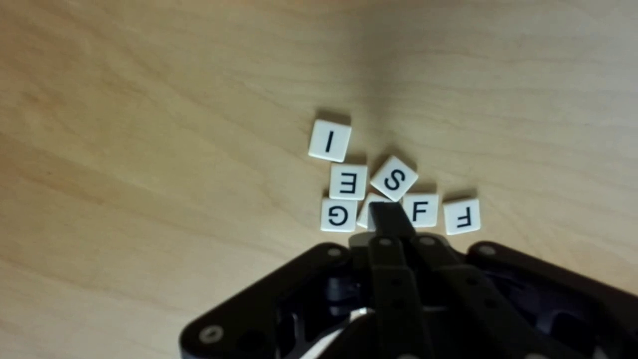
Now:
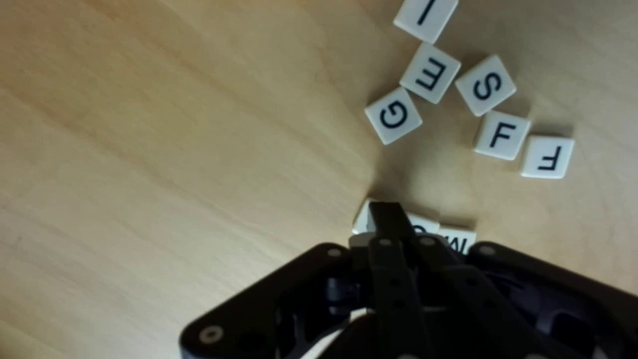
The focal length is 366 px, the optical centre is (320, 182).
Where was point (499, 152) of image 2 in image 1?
[422, 223]
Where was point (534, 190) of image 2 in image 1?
[463, 241]
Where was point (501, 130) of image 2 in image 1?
[417, 207]
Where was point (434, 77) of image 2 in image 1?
[352, 183]
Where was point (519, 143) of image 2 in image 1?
[436, 212]
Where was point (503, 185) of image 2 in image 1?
hidden
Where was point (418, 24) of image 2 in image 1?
[327, 151]
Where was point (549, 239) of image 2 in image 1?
hidden
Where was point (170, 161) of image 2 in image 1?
[170, 294]
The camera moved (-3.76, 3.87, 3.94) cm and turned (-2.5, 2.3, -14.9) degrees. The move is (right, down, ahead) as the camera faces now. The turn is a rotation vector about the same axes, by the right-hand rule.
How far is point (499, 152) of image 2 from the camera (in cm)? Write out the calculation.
Same point in image 1: (422, 223)
Lens distortion: small
Without the rotation = (422, 223) rotated by (2.5, -2.3, 14.9) degrees = (394, 229)
Parallax in x = 394 − 499 = -105 px
Pixels from centre = 394 − 320 = 74 px
Depth = (focal length × move right − pixels from centre × move ahead) ÷ parallax = (366 × (-3.76) − 74 × 3.94) ÷ (-105) = (-1376.16 − 291.56) ÷ (-105) = -1667.72 ÷ (-105) = 15.9 cm
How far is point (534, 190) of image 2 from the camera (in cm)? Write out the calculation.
Same point in image 1: (463, 241)
Lens distortion: small
Without the rotation = (463, 241) rotated by (2.5, -2.3, 14.9) degrees = (428, 256)
Parallax in x = 428 − 534 = -106 px
Pixels from centre = 428 − 320 = 108 px
Depth = (focal length × move right − pixels from centre × move ahead) ÷ parallax = (366 × (-3.76) − 108 × 3.94) ÷ (-106) = (-1376.16 − 425.52) ÷ (-106) = -1801.68 ÷ (-106) = 17.0 cm
